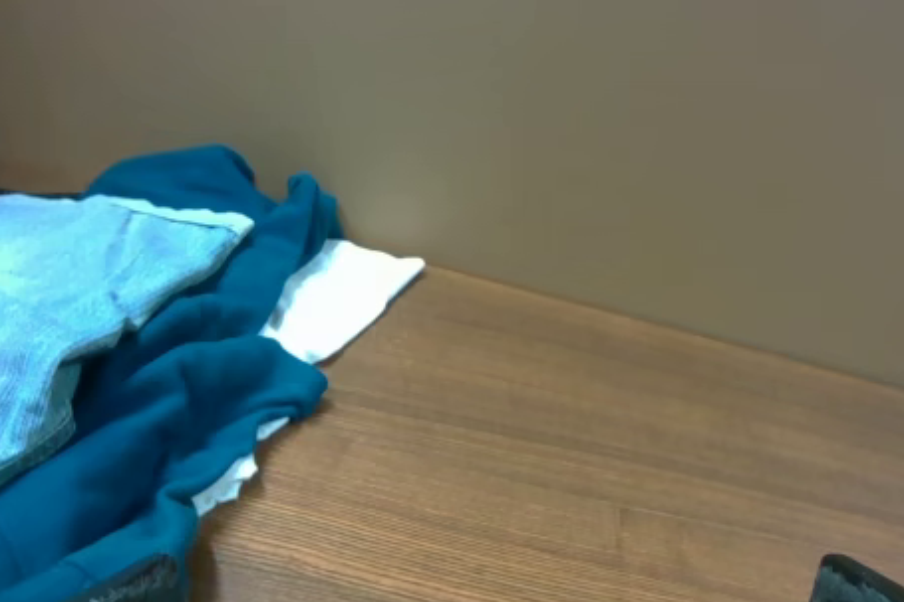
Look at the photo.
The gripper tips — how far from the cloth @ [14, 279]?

358 mm.

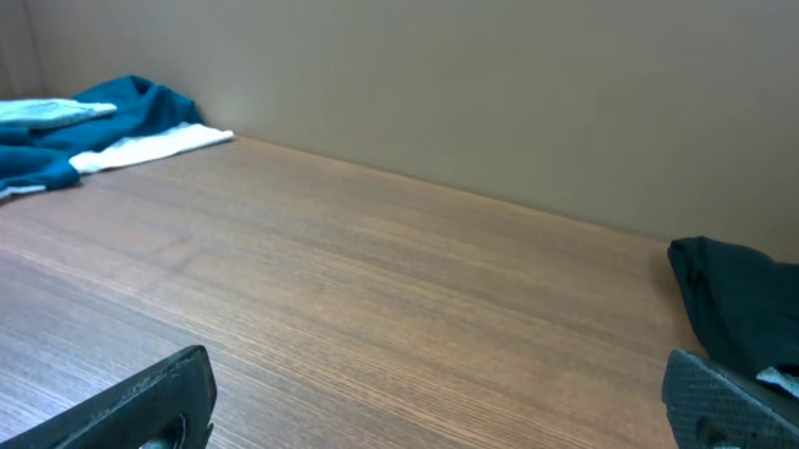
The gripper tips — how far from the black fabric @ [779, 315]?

415 mm.

